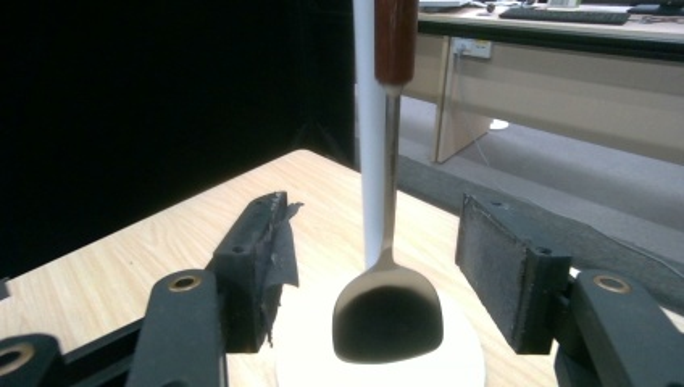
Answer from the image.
(1) depth of pixel <175, 157>
Roughly is fine. Write numbers in words.
Solution: one hundred twenty centimetres
(2) Say the depth of pixel <565, 78>. Roughly is fine. Write numbers in words.
Solution: one hundred forty-seven centimetres
(3) Depth reading at pixel <271, 149>? Roughly is fine. Write numbers in words.
Solution: one hundred fifty-four centimetres
